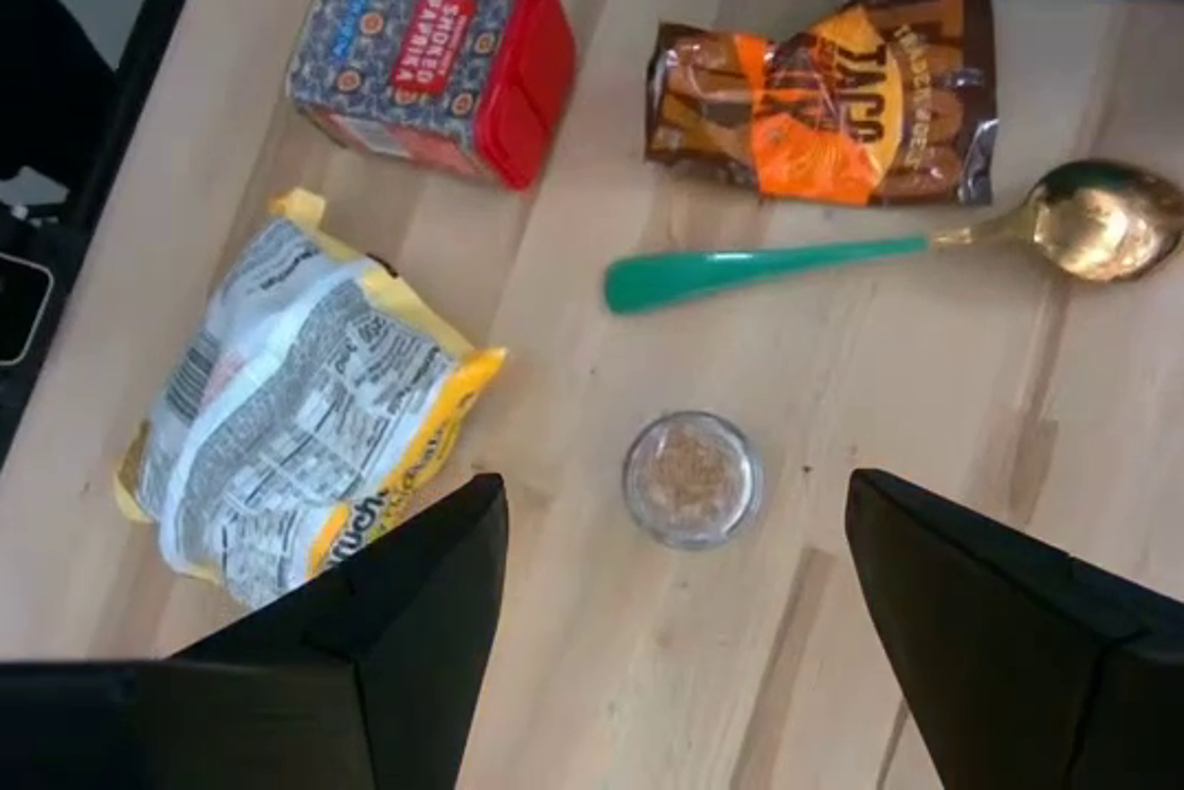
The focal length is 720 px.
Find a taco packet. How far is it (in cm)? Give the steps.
Location: (329, 381)
Edge pixels: (195, 575), (398, 276)
Span in the image = √((398 − 195)² + (575 − 276)²) = 361 px
Actual span ≈ 12.5 cm
Distance = focal length × actual span / span in the image = 720 × 12.5 / 361 = 24.9 cm
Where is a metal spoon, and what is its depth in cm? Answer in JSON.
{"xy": [1105, 216], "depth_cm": 22.6}
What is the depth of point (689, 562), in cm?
24.7
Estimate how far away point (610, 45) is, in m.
0.278
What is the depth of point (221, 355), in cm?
23.7
